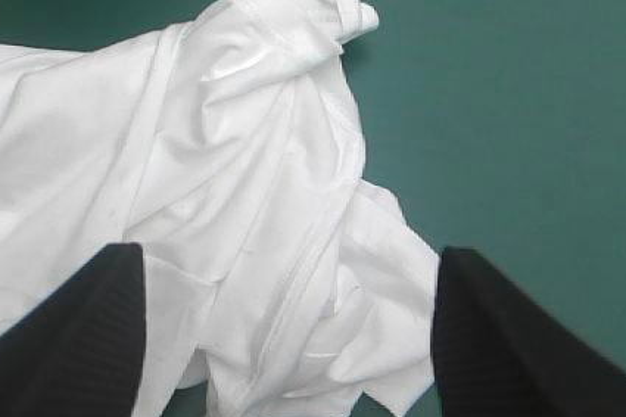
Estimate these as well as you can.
The T-shirt seen at [106, 168]: still ahead of the fingertips after they advance 50 centimeters in the direction they face? (yes/no)
Answer:
no
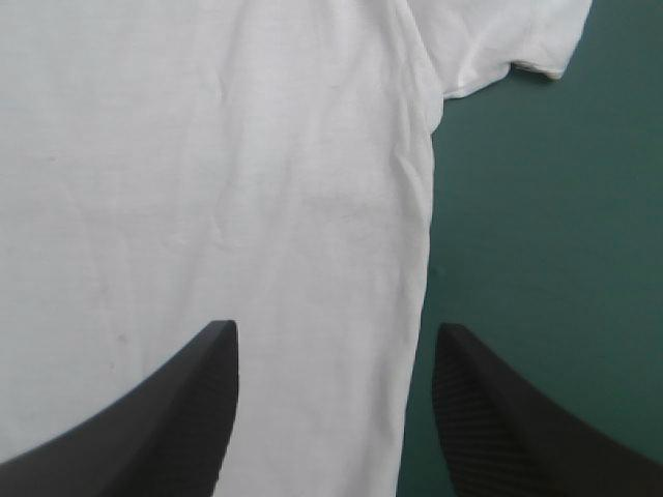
The T-shirt seen at [206, 155]: still ahead of the fingertips after they advance 29 centimeters in the direction they face? (yes/no)
Answer:
no
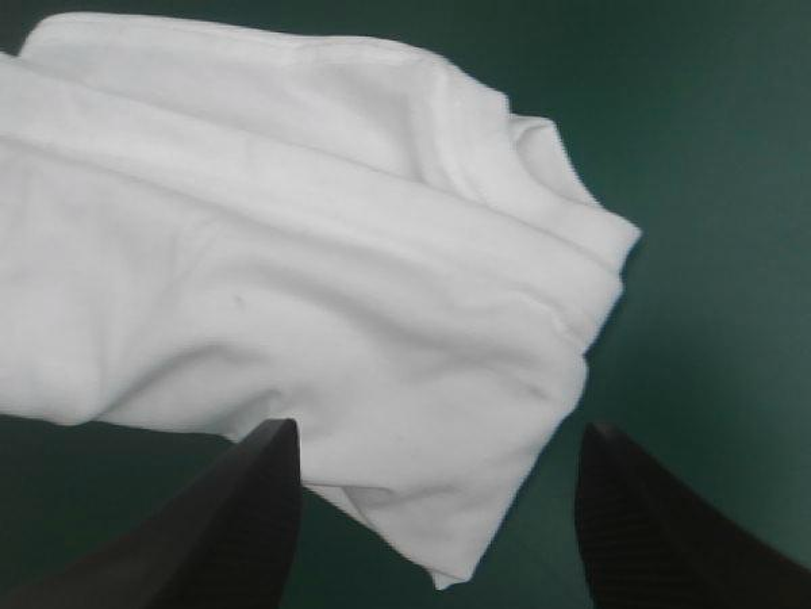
The T-shirt seen at [299, 269]: still ahead of the fingertips after they advance 7.4 centimeters in the direction they face? (yes/no)
Answer:
yes
